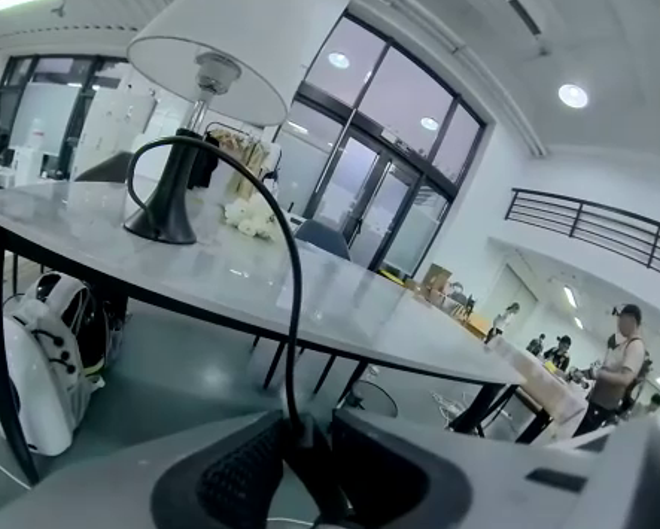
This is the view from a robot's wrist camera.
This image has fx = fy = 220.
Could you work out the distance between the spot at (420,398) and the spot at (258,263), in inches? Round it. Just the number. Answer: 72
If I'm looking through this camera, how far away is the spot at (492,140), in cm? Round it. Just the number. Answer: 385
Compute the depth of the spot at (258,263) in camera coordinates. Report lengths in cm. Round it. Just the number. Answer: 32
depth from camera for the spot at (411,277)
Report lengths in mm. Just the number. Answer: 4588
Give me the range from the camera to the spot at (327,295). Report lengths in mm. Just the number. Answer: 324
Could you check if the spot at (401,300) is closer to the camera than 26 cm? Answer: Nope
